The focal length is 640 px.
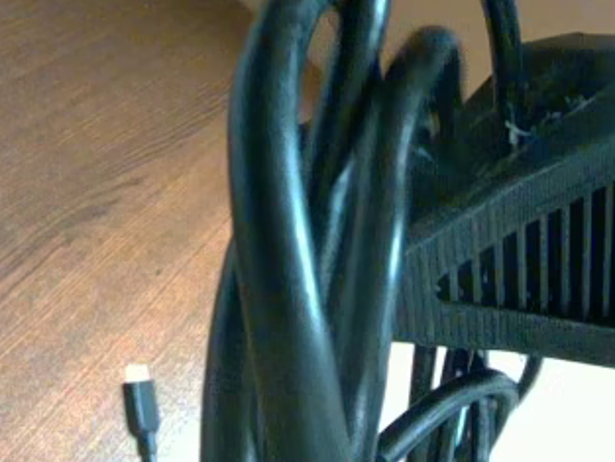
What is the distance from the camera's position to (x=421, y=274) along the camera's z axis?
11.7 cm

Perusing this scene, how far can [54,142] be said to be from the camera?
51.9 centimetres

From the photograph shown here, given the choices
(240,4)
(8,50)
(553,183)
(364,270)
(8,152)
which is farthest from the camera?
(240,4)

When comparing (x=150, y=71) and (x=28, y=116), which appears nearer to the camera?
(x=28, y=116)

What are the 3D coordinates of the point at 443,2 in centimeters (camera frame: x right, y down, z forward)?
(15.8, -26.5, 74.8)

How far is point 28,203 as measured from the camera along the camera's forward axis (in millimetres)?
470

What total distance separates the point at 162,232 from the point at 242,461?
47.0 centimetres

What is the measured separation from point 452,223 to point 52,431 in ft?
1.13

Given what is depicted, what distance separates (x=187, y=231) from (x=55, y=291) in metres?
0.13

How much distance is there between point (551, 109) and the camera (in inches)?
5.11

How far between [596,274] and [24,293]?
39.0cm

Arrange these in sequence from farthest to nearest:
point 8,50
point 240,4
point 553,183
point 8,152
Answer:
point 240,4
point 8,50
point 8,152
point 553,183

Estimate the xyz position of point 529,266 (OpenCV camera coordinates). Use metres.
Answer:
(0.042, 0.007, 0.121)

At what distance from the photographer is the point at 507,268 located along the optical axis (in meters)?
0.12

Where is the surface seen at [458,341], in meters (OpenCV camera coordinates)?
(0.029, 0.021, 0.123)

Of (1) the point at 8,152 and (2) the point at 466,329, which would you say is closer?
(2) the point at 466,329

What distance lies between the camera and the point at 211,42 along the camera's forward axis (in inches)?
29.06

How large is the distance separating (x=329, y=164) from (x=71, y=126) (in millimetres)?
503

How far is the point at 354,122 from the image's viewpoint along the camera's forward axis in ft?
0.29

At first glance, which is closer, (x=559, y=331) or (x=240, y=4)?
(x=559, y=331)

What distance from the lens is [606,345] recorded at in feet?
0.42

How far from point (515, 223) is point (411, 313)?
2.5 centimetres

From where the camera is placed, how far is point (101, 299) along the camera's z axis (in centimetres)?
45.4
